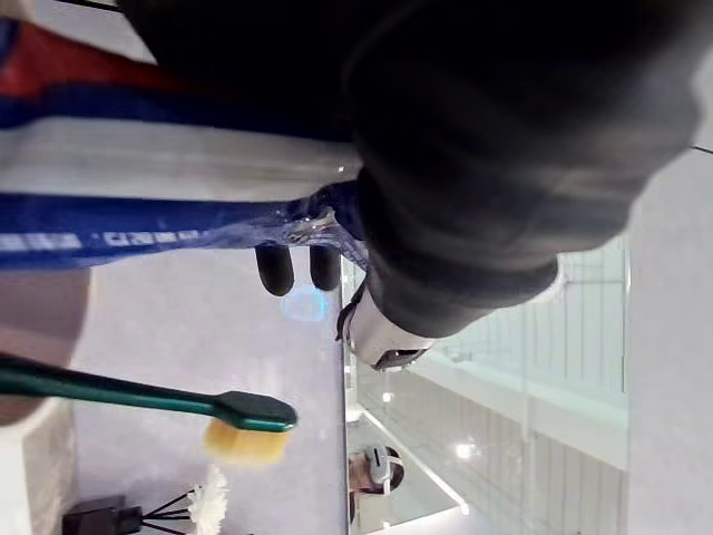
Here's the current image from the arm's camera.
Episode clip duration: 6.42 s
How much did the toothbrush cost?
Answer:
Can't tell the price from the photo.
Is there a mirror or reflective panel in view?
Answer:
Yes, there is.
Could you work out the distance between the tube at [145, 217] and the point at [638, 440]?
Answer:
0.910 m
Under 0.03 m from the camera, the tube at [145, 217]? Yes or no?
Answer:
No
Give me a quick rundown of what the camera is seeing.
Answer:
Black gripper fingers are up close by a blue, white and red tube with a white cap end. Below it is a green toothbrush with yellowish bristles, near a white flower-like decoration with black sticks. A mirror reflects a bright room with ceiling lights and part of a person's head.
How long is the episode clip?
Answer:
6.42 s
